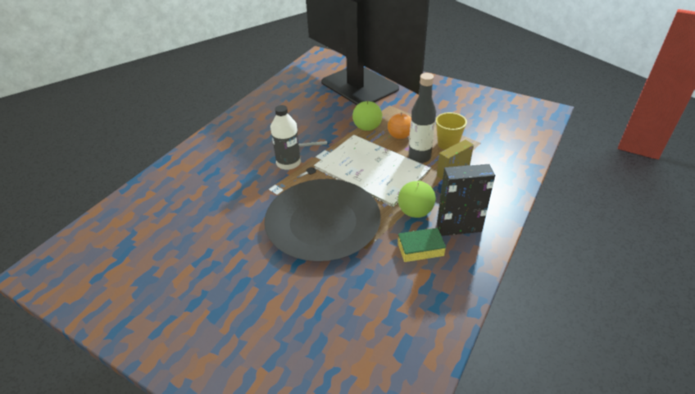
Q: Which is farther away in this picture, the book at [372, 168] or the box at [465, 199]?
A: book
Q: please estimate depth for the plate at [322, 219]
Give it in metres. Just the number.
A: 1.088
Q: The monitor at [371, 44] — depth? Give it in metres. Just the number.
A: 1.395
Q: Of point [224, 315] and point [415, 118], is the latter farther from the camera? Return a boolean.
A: true
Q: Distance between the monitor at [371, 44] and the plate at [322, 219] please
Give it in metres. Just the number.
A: 0.597
